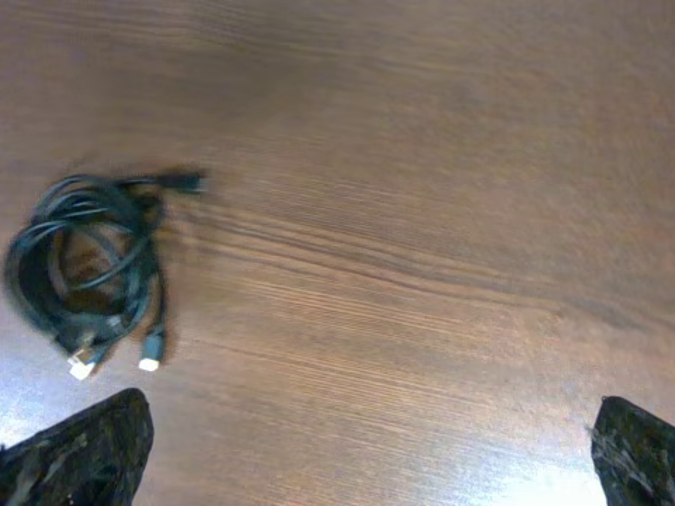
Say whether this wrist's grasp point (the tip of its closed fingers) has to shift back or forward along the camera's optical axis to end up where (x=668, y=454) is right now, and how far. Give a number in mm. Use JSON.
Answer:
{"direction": "back", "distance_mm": 27}

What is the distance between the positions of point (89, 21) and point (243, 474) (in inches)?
15.64

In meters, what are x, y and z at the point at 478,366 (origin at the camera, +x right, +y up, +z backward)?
(0.104, -0.083, -0.327)

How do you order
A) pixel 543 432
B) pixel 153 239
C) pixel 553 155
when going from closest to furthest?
1. pixel 543 432
2. pixel 553 155
3. pixel 153 239

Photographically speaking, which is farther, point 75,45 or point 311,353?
point 75,45

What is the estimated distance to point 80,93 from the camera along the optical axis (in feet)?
1.32

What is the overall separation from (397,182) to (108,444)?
298 millimetres

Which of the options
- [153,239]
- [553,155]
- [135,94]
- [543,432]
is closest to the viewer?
[543,432]

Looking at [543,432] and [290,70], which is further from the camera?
[290,70]

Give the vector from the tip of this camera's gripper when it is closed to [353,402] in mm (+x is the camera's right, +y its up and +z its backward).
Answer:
(5, -76, -242)

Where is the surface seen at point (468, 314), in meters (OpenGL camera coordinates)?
(0.098, -0.046, -0.333)

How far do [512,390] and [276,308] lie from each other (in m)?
0.18

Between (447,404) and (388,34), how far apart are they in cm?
29.6

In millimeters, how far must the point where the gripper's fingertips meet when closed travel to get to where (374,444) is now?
260

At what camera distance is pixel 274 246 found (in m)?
0.36

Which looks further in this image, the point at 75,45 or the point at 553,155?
the point at 75,45

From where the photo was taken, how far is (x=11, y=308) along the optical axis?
0.38m

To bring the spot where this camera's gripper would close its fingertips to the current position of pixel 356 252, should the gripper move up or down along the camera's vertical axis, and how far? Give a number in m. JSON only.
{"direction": "up", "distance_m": 0.035}

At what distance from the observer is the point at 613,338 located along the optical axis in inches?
12.46

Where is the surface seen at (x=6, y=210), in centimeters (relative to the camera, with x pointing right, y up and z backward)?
(-27.1, 3.5, -39.6)

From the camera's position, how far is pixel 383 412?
333 mm

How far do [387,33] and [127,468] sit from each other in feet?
1.21

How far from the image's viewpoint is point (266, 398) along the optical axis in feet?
1.14

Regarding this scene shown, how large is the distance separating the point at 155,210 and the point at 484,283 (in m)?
0.26

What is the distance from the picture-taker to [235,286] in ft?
1.18

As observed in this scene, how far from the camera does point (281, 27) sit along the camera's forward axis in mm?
385

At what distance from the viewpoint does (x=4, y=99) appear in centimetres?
41.0
